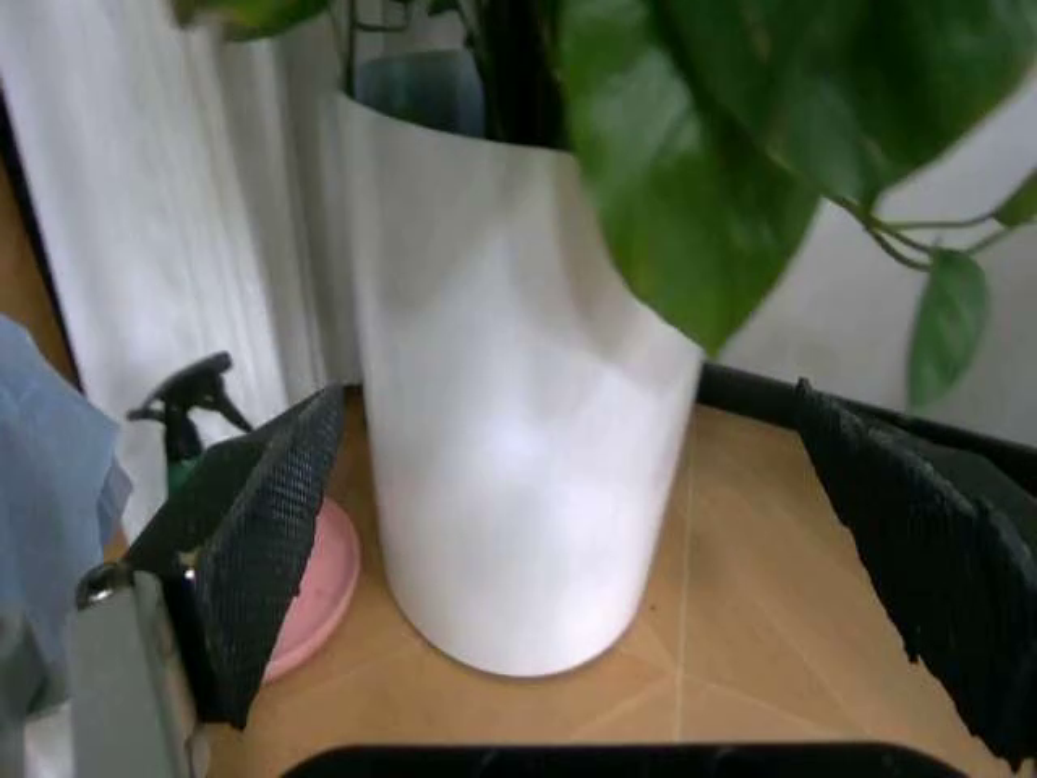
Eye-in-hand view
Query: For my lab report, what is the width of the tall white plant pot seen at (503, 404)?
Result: Around 31.7 cm.
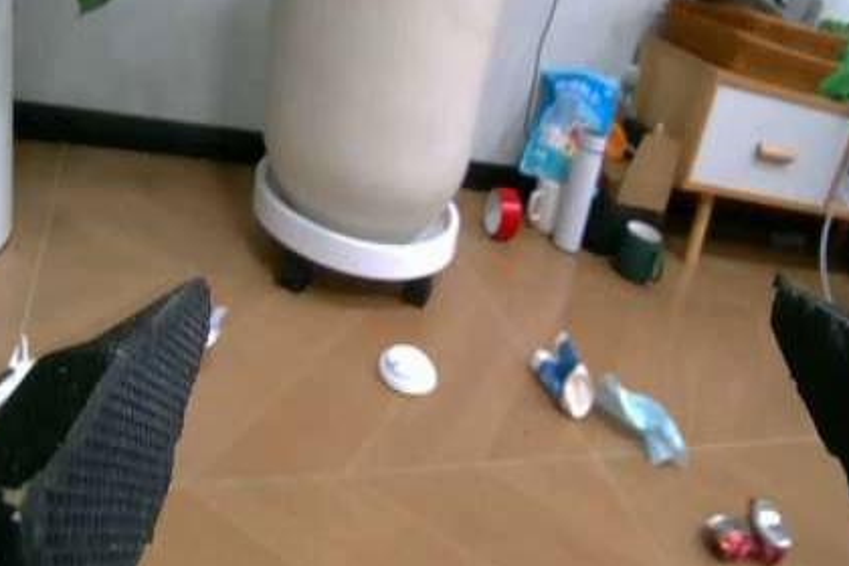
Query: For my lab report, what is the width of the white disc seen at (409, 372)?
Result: Around 9.6 cm.
